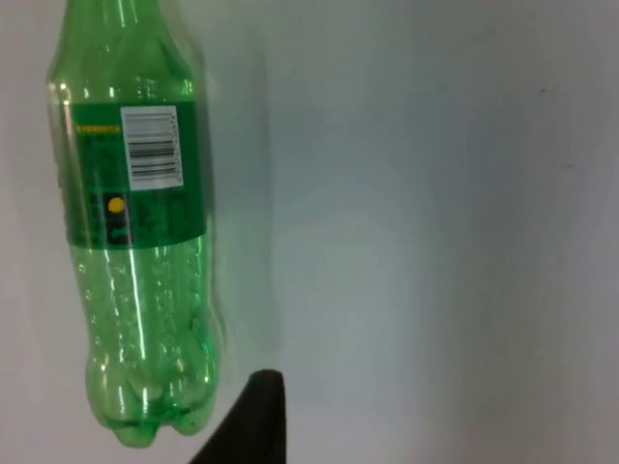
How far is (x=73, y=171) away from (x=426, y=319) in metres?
0.180

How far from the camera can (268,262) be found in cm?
30.5

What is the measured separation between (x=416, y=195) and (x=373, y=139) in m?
0.034

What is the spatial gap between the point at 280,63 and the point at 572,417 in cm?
22.9

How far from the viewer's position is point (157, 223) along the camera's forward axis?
250 mm

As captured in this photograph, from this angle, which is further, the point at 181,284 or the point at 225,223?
the point at 225,223

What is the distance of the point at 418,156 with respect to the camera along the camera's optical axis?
0.282 m

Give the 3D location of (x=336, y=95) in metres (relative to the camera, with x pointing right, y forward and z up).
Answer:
(0.013, 0.280, 0.073)

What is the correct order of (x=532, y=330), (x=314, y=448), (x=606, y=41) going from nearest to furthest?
(x=606, y=41), (x=532, y=330), (x=314, y=448)

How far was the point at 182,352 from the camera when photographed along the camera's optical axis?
0.277 m

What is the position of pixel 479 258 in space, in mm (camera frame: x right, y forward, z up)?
(84, 290, -5)

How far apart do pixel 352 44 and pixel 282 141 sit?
55 mm

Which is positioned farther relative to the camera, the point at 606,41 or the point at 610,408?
the point at 610,408

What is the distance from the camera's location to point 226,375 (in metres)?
0.323

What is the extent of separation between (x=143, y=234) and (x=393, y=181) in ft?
0.393

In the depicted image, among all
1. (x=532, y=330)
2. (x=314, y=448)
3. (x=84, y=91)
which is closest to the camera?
(x=84, y=91)

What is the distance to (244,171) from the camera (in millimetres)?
295

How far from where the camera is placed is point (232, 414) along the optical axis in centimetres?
9.5

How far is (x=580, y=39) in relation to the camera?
261mm

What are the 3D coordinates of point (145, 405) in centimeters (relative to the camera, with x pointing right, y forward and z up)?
(-7.3, 26.7, -7.1)

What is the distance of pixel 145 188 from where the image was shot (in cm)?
24.5

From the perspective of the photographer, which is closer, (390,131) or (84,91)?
(84,91)

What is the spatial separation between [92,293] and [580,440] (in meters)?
0.253
